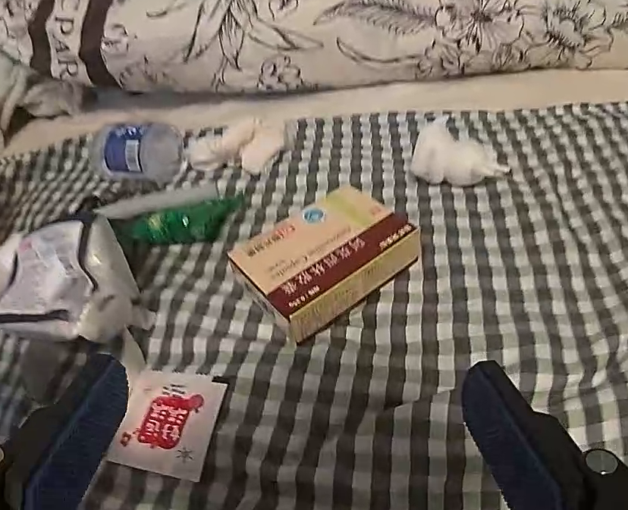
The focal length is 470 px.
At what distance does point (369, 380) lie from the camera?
0.253 m

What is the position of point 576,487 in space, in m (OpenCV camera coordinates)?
(0.047, 0.042, 0.066)

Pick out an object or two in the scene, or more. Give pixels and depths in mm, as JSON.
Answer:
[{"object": "medicine box", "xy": [325, 258], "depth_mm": 287}]

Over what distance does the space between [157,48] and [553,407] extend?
0.520 m

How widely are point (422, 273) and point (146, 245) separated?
22.4 centimetres

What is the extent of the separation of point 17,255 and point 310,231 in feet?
0.746

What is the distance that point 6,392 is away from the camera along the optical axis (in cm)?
27.6

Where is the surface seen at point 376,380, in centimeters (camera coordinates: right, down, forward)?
(3.5, 7.0, 25.3)

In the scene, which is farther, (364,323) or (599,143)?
(599,143)

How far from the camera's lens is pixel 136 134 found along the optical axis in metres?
0.416

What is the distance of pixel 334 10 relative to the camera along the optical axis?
18.13 inches

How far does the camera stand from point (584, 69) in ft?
1.582

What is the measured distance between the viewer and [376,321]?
28.4 cm

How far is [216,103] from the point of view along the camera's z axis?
1.841ft

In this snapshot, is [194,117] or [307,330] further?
[194,117]

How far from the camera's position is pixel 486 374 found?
104 millimetres

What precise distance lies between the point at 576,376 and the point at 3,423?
36.2cm
